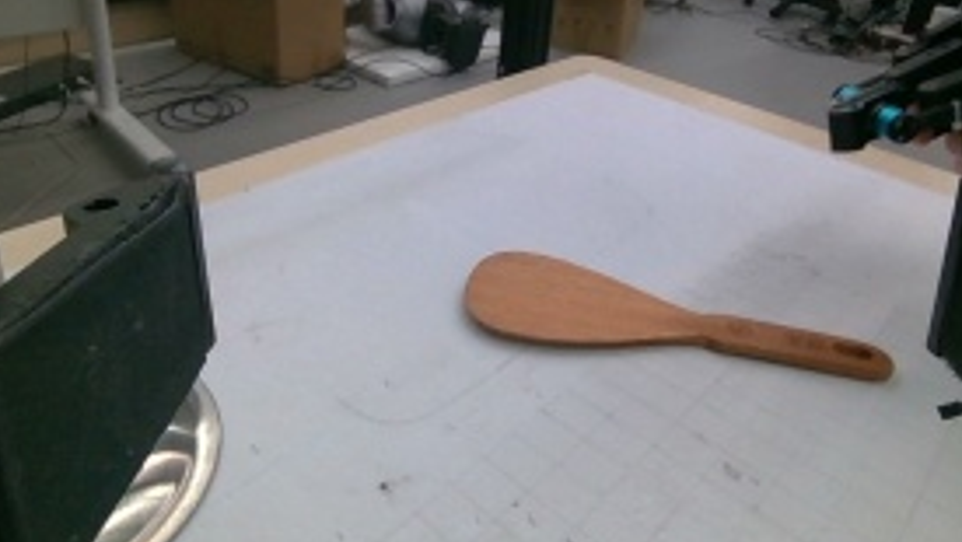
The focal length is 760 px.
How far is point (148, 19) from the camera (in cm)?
246.7
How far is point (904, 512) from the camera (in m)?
0.309
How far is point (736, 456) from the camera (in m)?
0.330
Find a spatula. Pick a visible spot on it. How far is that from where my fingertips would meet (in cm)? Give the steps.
Where the fingertips would meet: pixel (562, 207), depth ≈ 11.2 cm
Spatula: pixel (540, 298), depth ≈ 41.5 cm
Ahead = object depth − fingertip depth = 41.5 − 11.2 = 30.3 cm
Right of the fingertips ≈ 1.7 cm
Down from the fingertips ≈ 6.8 cm
Straight-line distance = √(ahead² + right² + down²) = √(30.3² + 1.7² + 6.8²) = 31.1 cm
